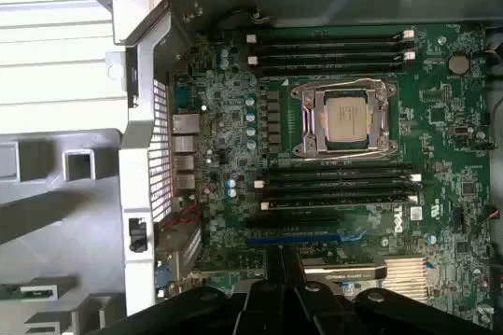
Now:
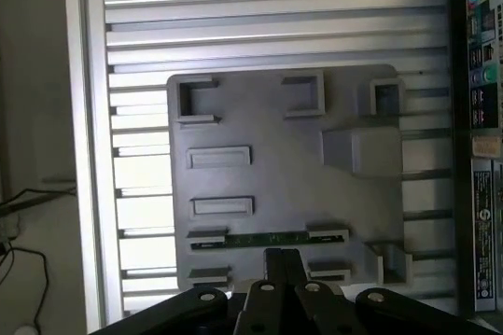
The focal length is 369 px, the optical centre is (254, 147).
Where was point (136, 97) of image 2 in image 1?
out of view
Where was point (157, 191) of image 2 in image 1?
out of view
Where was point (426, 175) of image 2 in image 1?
hidden
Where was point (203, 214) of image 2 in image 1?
out of view
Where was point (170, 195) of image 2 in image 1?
out of view
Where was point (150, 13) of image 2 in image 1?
out of view
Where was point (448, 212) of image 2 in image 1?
hidden
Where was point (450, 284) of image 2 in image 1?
hidden
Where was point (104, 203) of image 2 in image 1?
out of view
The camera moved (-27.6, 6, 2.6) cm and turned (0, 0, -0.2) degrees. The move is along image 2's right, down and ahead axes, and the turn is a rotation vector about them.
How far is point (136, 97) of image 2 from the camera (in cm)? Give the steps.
Match in image 1: out of view, so can't triangulate
Estimated depth ≈ 35.4 cm
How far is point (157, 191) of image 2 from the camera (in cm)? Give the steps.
Match in image 1: out of view, so can't triangulate
Estimated depth ≈ 35.5 cm
